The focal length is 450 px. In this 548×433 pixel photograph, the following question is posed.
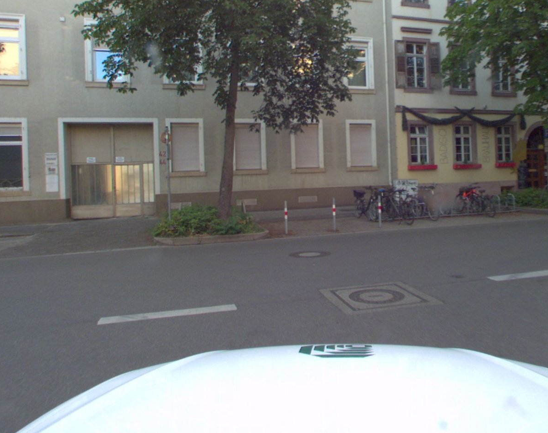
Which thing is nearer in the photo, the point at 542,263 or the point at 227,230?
the point at 542,263

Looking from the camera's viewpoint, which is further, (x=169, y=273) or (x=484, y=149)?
(x=484, y=149)

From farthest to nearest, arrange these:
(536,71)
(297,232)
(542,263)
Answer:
(536,71), (297,232), (542,263)

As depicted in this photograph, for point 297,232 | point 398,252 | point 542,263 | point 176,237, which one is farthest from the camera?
point 297,232

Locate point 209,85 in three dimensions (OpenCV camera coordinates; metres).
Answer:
(-2.48, -5.26, 18.14)

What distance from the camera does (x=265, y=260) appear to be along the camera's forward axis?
27.8ft

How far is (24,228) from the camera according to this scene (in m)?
16.5

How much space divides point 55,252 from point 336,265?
7391mm

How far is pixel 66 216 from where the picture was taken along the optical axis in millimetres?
17647

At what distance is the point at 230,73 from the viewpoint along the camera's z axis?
10.9 meters

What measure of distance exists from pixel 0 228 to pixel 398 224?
13597mm

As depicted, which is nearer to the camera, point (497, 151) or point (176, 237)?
point (176, 237)

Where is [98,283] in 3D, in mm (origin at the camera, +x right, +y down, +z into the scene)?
(-2588, 967, 7306)

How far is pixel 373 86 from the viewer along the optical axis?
19.4 meters

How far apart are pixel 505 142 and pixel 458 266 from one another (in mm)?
17804

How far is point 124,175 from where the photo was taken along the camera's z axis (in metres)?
18.4

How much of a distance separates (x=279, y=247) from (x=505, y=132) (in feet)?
54.1

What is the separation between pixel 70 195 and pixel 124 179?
6.42 feet

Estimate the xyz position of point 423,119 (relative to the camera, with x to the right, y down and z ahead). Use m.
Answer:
(7.14, -4.50, 19.98)

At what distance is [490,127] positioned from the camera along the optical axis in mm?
20732

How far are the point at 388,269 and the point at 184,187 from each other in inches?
495

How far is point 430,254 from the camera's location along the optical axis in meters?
8.06

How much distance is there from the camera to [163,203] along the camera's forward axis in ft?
59.5
